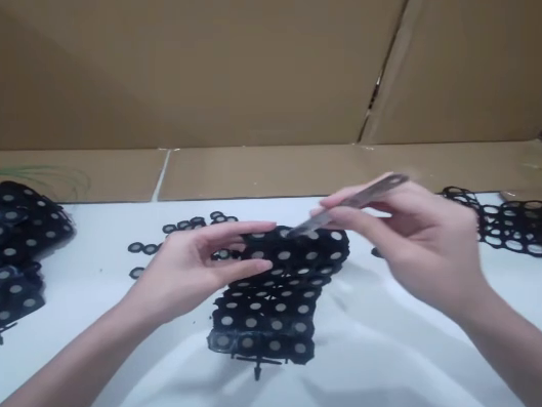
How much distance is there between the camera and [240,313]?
323 millimetres

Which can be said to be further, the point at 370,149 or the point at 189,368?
the point at 370,149

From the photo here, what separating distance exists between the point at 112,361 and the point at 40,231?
0.25m

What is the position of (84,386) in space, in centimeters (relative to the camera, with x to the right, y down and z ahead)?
(-11.5, 14.9, 20.0)

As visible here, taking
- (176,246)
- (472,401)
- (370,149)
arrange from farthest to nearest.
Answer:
(370,149), (472,401), (176,246)

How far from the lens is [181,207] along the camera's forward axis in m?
0.46

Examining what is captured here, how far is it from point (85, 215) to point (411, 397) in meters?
0.45

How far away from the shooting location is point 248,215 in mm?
447

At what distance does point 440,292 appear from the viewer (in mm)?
172

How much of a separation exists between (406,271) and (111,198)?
43.0 centimetres

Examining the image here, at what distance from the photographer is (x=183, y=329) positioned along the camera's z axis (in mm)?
320

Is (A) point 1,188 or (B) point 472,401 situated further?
(A) point 1,188

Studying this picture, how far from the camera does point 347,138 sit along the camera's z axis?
1.950 ft

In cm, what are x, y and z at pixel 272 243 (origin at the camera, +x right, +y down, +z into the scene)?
(0.1, 4.3, 25.9)

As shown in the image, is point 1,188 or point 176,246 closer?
point 176,246

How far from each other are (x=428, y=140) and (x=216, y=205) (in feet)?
1.38

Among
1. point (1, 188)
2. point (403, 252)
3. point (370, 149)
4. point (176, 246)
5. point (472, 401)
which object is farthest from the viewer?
point (370, 149)

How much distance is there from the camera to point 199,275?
0.22 meters

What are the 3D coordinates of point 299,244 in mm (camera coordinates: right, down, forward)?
(24, 46, 275)

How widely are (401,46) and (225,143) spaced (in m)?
0.33

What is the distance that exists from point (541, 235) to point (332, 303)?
30.2cm

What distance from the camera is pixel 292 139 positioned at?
1.926 feet

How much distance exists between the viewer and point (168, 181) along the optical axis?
0.50 m
